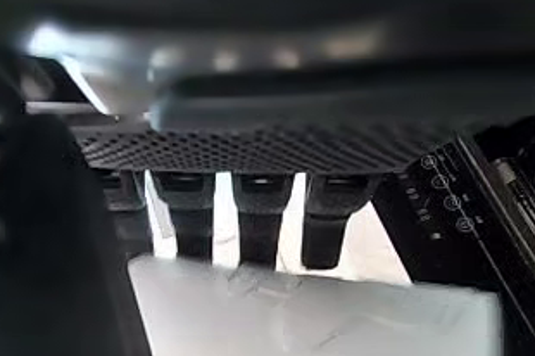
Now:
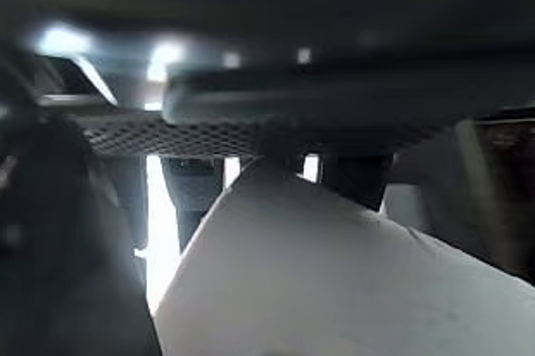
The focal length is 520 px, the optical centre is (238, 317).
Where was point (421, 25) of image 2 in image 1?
on the gripper
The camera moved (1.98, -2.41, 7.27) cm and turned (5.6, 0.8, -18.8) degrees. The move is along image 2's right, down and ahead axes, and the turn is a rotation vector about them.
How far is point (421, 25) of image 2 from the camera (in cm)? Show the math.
Same point in image 1: it moves with the camera, so can't triangulate
Depth ~ 4.5 cm
